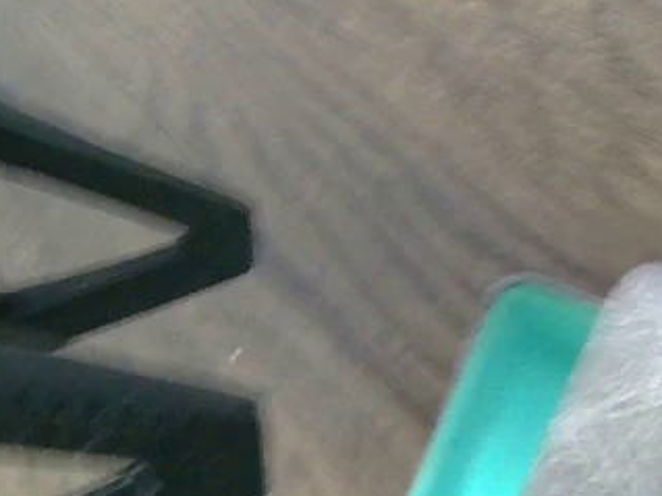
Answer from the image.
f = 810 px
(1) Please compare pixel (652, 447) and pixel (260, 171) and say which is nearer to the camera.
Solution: Pixel (652, 447).
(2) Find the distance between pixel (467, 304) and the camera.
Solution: 19.7 cm.
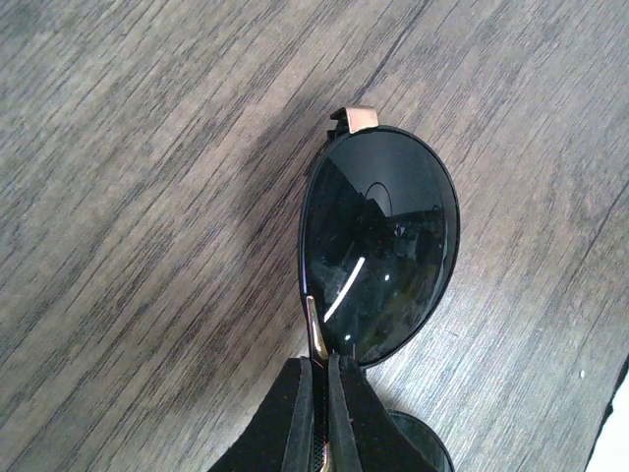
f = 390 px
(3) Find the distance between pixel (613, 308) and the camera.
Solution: 14.8 cm.
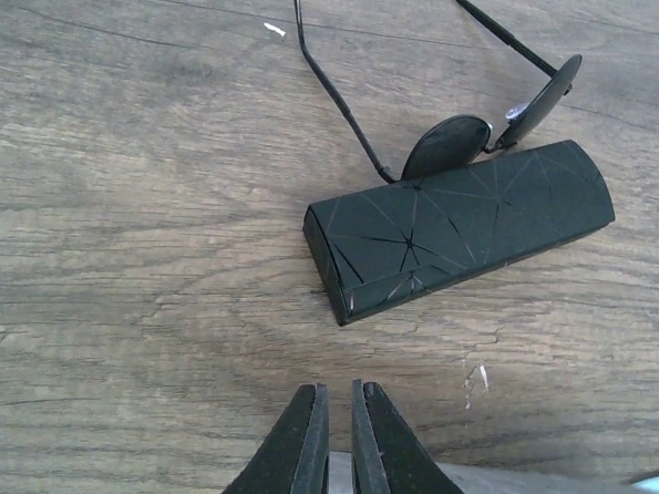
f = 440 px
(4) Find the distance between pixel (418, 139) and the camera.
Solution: 26.1 cm.
